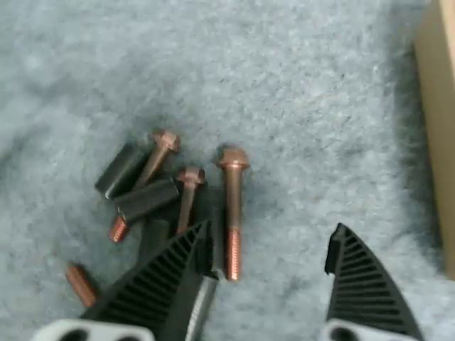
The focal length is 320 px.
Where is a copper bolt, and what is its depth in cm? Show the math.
Location: (234, 160)
Endpoints: (234, 148), (234, 280)
Size in pixels = 280 − 148 = 132 px
Actual size ≈ 7.2 cm
Depth = focal length × actual size / size in pixels = 320 × 7.2 / 132 = 17.5 cm
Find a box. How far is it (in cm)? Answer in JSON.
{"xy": [435, 40], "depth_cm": 16.8}
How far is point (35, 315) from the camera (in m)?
0.185
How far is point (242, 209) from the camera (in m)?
0.185
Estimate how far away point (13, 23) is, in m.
0.245
